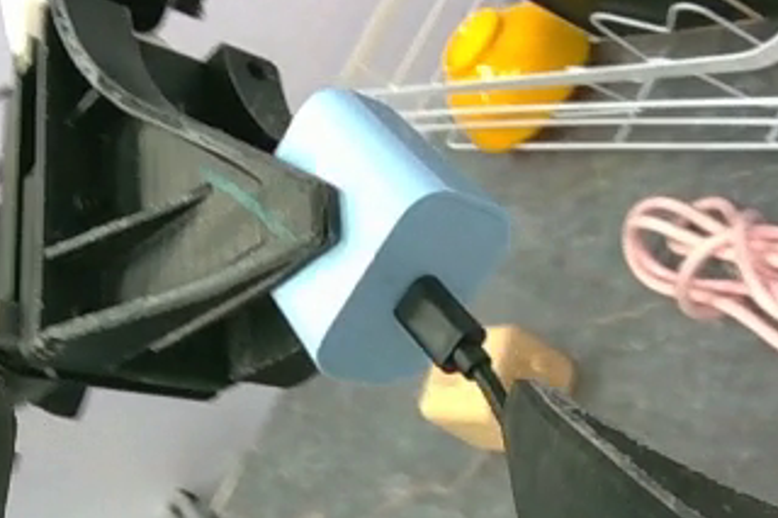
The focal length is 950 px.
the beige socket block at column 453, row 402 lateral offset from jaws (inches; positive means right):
+4.0
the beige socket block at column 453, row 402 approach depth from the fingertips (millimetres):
201
